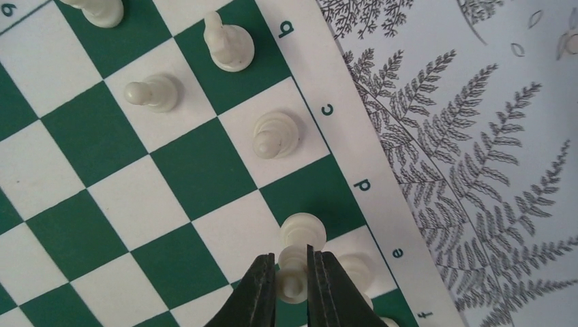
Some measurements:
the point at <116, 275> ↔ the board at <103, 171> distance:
5.5 cm.
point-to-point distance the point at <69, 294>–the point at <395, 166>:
17.7 cm.
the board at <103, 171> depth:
13.6 cm.
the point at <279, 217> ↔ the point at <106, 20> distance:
11.0 cm.
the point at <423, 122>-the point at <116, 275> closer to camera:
The point at <423, 122>.
